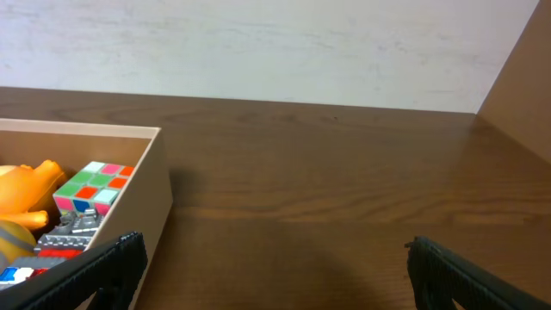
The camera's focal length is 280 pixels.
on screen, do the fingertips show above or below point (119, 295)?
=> above
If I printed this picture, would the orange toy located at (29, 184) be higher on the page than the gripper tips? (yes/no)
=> yes
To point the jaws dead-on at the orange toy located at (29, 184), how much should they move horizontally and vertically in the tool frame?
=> left by 21.4 cm, down by 5.4 cm
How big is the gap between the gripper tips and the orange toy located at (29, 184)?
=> roughly 25.9 cm
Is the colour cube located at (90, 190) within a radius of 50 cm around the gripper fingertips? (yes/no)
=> yes
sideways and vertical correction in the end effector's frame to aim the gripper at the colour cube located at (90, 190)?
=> left by 16.4 cm, down by 6.2 cm
